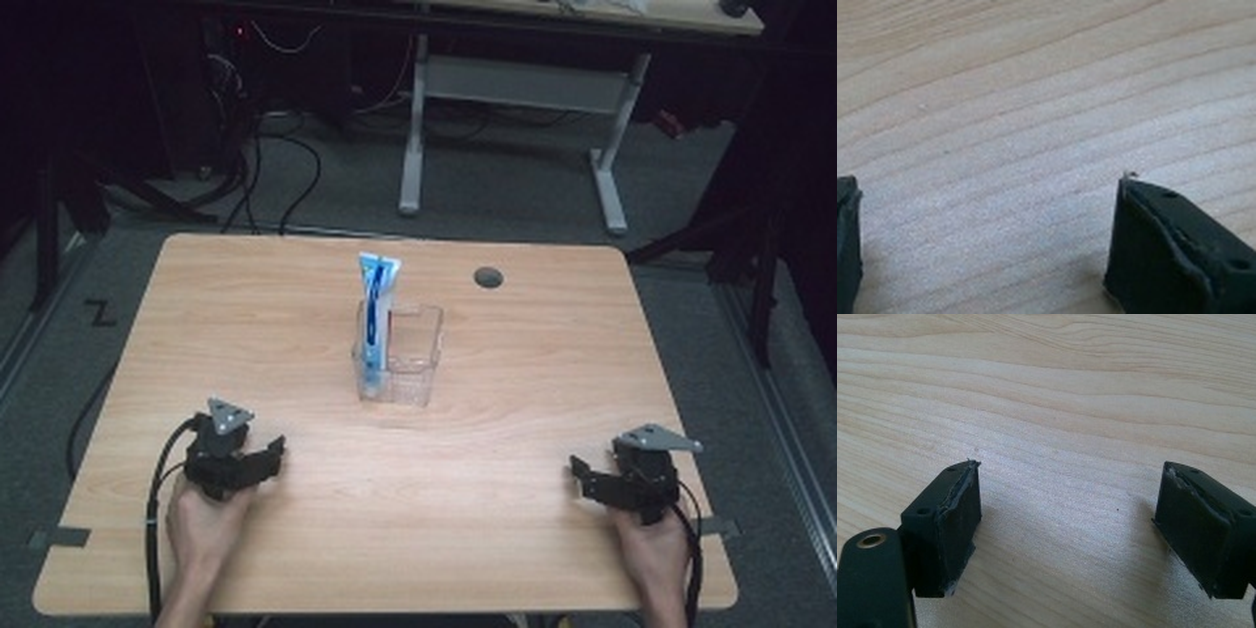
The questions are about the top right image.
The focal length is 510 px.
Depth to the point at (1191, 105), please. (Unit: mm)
144 mm
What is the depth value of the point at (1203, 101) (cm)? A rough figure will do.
15 cm
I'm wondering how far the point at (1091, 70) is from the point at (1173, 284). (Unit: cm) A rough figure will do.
8 cm
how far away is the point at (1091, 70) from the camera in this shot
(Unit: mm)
144 mm
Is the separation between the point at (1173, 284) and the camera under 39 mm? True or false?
false
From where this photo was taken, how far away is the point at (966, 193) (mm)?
117 mm
